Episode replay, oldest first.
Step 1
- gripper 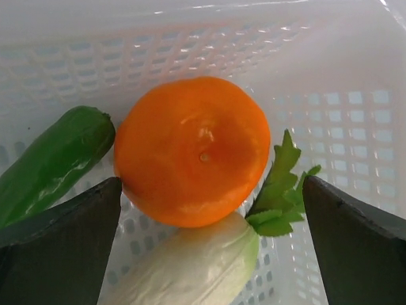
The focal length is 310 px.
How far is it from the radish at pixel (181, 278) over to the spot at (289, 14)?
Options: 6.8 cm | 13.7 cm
13.7 cm
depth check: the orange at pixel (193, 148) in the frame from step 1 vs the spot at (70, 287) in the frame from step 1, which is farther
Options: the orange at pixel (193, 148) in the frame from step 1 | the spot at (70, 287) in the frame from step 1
the orange at pixel (193, 148) in the frame from step 1
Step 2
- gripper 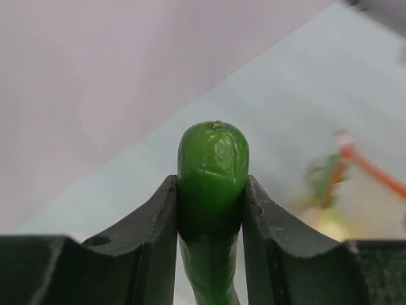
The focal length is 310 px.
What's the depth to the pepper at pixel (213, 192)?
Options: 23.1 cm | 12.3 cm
12.3 cm
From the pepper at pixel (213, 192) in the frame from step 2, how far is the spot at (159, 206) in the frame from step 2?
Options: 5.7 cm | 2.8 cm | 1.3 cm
2.8 cm
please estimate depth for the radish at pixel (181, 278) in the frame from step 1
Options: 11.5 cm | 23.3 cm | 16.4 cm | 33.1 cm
16.4 cm
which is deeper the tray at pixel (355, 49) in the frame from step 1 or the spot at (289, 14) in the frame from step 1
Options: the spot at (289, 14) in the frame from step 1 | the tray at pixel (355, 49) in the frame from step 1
the tray at pixel (355, 49) in the frame from step 1
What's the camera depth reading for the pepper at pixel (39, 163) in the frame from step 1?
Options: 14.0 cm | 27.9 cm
14.0 cm
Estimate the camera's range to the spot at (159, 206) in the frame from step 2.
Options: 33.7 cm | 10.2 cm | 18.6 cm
10.2 cm
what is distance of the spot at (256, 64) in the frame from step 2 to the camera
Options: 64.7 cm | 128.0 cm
64.7 cm
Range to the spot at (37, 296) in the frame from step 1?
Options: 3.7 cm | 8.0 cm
8.0 cm
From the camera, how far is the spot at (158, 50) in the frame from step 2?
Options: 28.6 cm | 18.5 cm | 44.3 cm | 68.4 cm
44.3 cm
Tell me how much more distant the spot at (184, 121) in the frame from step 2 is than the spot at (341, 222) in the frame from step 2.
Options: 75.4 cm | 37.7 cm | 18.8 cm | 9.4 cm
9.4 cm
